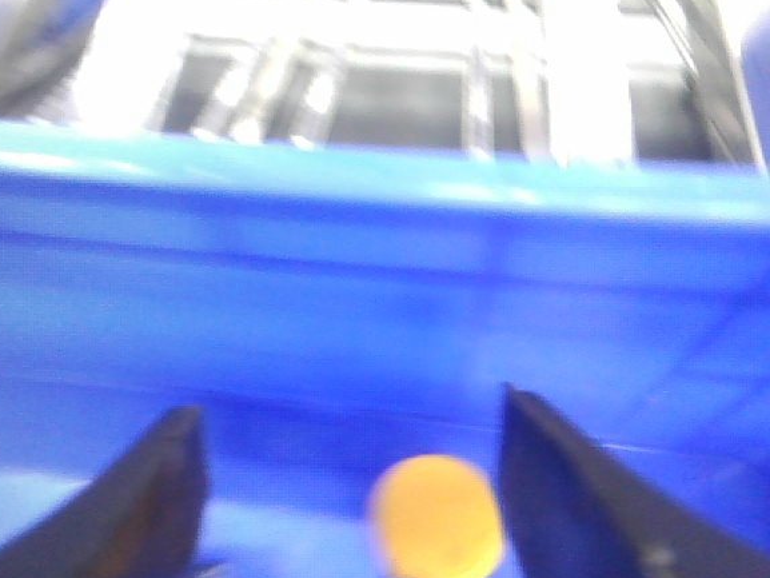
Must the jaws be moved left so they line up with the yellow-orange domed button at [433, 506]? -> no
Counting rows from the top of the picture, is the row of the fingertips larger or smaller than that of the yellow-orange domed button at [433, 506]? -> smaller
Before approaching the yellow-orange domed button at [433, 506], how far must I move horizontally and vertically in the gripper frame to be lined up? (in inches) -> right: 1.0 inches / down: 2.7 inches
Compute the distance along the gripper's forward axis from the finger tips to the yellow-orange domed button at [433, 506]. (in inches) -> 2.6 inches
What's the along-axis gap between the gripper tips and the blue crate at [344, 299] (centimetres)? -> 7.8 centimetres
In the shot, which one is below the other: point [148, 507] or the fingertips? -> point [148, 507]
